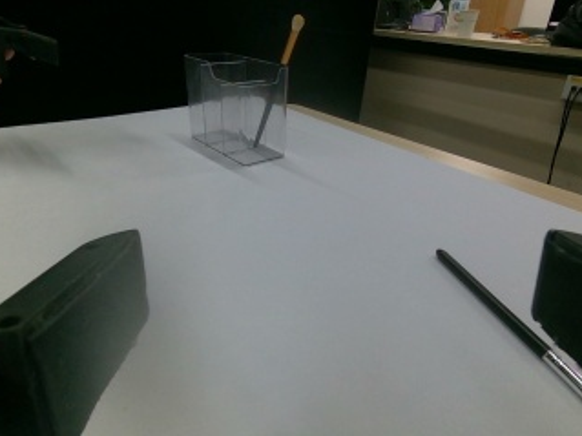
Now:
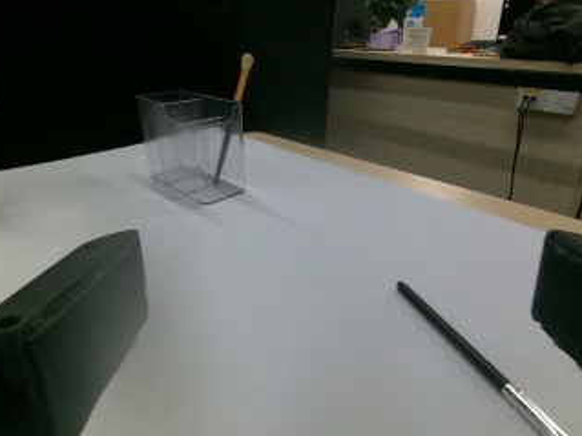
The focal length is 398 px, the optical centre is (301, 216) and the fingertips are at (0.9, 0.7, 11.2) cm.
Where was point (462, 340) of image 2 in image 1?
[502, 306]
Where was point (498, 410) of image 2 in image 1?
[539, 376]
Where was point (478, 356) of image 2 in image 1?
[519, 323]
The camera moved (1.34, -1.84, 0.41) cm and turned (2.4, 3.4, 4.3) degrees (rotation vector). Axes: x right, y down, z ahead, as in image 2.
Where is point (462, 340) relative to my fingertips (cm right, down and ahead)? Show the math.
Match in image 1: (502, 306)
Lens distortion: small
Corrected for the turn = (502, 306) rotated by (-2.4, -3.4, -4.3) degrees = (482, 307)
Shift in y = 307 - 340 = -33 px
Pixels from centre = 307 - 216 = 91 px
Depth = (focal length × move down - pixels from centre × move ahead) / shift = (398 × (-1.84) - 91 × 0.41) / (-33) = (-732.32 - 37.31) / (-33) = -769.63 / (-33) = 23.3 cm
Right of the camera = (x - centre x) × depth / focal length = (462 - 301) × 23.3 / 398 = 9.4 cm
Down from the camera = (y - centre y) × depth / focal length = (340 - 216) × 23.3 / 398 = 7.3 cm
From the fingertips = (right, down, depth) - fingertips = (9.4, 7.3, 23.3) - (0.9, 0.7, 11.2) = (8.5, 6.6, 12.1) cm
Would closing now pinch that exact spot? no
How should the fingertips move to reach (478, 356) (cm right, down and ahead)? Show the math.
Match in image 1: (519, 323)
Lens distortion: small
Corrected for the turn = (519, 323) rotated by (-2.4, -3.4, -4.3) degrees = (499, 322)
Shift in y = 322 - 356 = -34 px
Pixels from centre = 322 - 216 = 106 px
Depth = (focal length × move down - pixels from centre × move ahead) / shift = (398 × (-1.84) - 106 × 0.41) / (-34) = (-732.32 - 43.46) / (-34) = -775.78 / (-34) = 22.8 cm
Right of the camera = (x - centre x) × depth / focal length = (478 - 301) × 22.8 / 398 = 10.1 cm
Down from the camera = (y - centre y) × depth / focal length = (356 - 216) × 22.8 / 398 = 8.0 cm
From the fingertips = (right, down, depth) - fingertips = (10.1, 8.0, 22.8) - (0.9, 0.7, 11.2) = (9.2, 7.3, 11.6) cm
Would closing now pinch that exact spot? no
